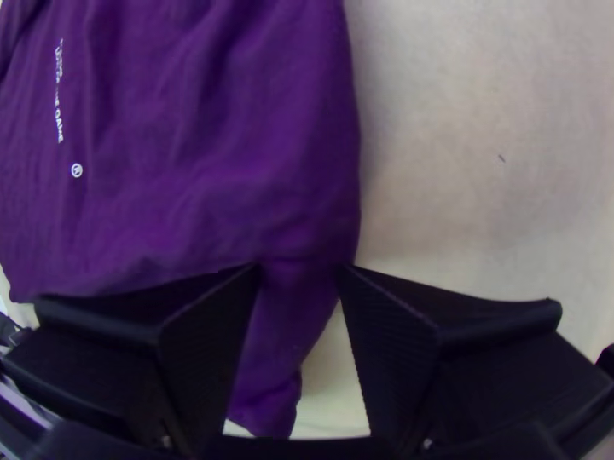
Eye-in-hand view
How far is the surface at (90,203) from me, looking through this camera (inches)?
5.5 in
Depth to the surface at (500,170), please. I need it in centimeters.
9.7 cm
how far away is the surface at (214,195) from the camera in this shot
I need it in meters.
0.107 m
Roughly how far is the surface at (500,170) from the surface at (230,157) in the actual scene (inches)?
4.2 in
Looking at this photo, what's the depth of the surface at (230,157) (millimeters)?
105 mm
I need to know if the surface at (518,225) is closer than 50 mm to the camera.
Nope
